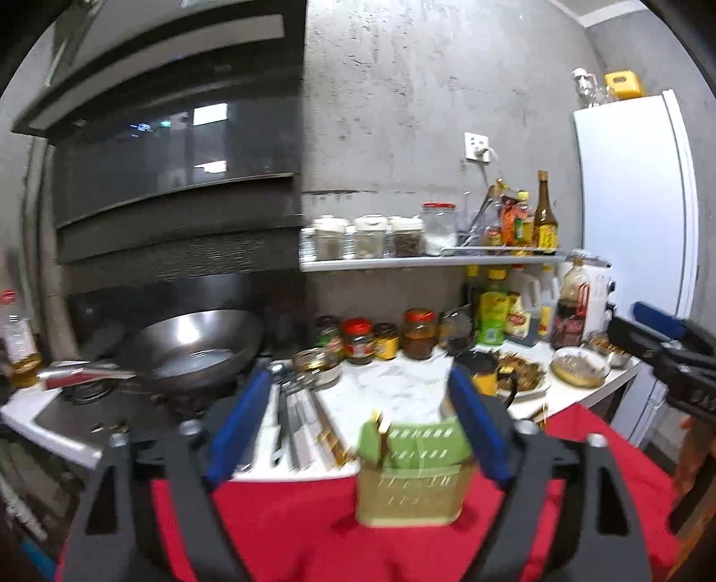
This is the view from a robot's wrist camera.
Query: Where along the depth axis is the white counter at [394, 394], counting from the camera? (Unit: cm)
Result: 59.4
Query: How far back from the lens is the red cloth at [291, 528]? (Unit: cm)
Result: 26.7
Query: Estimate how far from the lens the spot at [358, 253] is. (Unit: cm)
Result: 64.1
